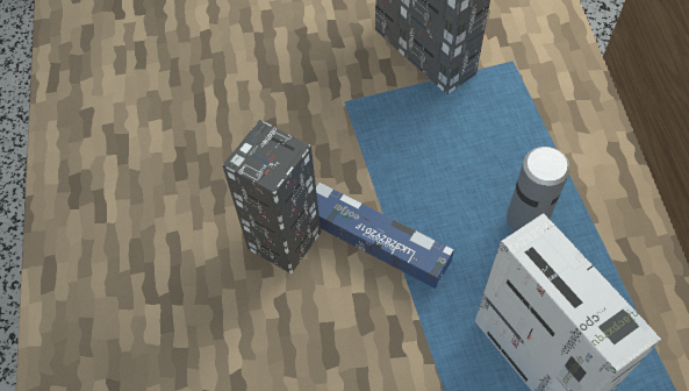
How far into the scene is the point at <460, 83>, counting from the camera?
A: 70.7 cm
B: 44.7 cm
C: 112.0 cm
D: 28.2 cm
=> C: 112.0 cm
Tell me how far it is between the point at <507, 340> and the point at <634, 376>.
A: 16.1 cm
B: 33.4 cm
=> A: 16.1 cm
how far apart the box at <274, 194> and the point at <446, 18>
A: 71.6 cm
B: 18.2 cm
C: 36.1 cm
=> C: 36.1 cm
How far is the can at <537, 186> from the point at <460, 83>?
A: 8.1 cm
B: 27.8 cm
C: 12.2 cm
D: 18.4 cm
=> B: 27.8 cm
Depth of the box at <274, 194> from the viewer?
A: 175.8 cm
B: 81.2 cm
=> B: 81.2 cm
